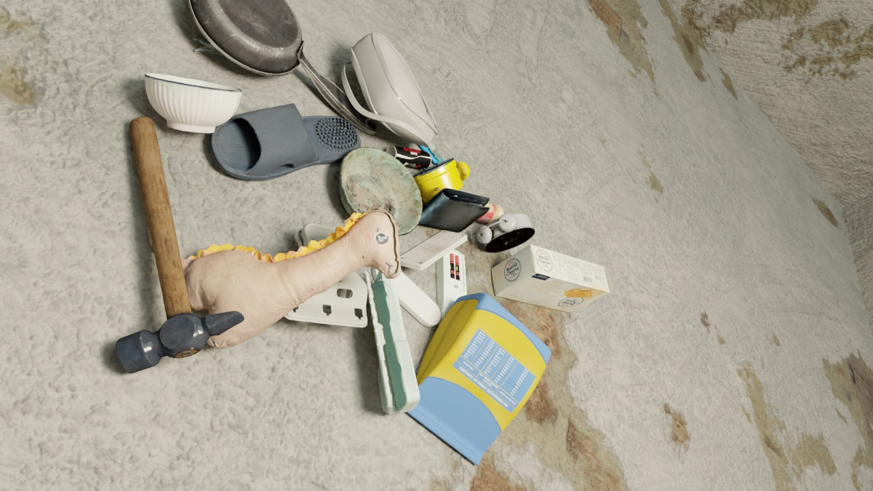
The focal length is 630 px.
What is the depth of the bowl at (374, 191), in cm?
99.5
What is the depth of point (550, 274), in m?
1.12
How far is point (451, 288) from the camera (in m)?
1.02
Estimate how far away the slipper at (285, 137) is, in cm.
91.6
